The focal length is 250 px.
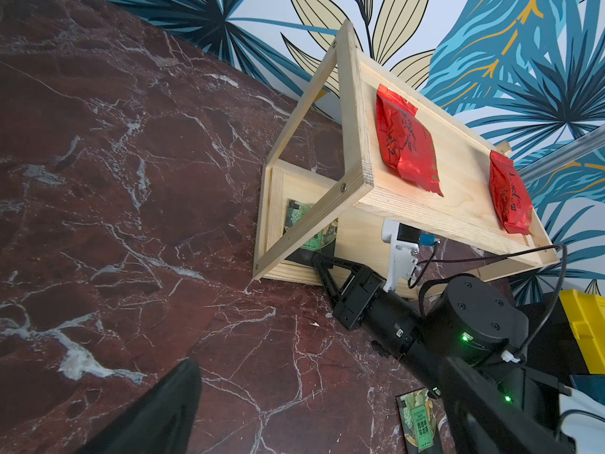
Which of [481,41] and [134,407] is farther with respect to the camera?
[481,41]

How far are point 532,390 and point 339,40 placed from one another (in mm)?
363

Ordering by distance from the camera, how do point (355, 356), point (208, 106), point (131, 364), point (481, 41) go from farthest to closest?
1. point (481, 41)
2. point (208, 106)
3. point (355, 356)
4. point (131, 364)

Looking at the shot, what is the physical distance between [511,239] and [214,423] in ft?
1.246

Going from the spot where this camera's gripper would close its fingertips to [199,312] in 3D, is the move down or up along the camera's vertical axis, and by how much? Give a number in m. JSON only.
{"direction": "down", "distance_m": 0.042}

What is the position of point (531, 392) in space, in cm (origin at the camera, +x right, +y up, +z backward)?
(21.3, -14.4, -22.1)

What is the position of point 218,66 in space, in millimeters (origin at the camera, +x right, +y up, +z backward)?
(-146, 266, -459)

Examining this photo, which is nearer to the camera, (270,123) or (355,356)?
(355,356)

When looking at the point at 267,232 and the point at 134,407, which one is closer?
the point at 134,407

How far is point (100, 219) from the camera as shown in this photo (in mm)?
291

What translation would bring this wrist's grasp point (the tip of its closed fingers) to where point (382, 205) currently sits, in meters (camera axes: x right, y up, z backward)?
(0.055, 0.065, -0.095)

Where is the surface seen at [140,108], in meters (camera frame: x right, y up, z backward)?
(-0.218, 0.150, -0.360)

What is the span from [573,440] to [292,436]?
0.858ft

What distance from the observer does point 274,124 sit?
0.471 meters

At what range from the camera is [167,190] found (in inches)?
13.23

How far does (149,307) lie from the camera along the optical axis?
11.06 inches

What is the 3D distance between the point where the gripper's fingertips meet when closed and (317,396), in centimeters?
27.8

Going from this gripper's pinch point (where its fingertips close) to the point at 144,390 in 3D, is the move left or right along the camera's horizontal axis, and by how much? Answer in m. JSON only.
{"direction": "left", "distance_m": 0.157}

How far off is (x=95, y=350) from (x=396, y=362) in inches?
15.31

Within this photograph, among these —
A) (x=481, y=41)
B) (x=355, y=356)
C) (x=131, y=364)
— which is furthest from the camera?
(x=481, y=41)

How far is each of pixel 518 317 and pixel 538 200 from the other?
2.429 ft

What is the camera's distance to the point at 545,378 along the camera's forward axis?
228 millimetres

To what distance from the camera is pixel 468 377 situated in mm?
77

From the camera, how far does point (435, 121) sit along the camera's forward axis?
1.004 ft

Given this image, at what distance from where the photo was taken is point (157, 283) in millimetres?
293

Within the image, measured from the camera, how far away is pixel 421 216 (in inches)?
8.24

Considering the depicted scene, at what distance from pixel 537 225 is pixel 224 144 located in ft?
1.488
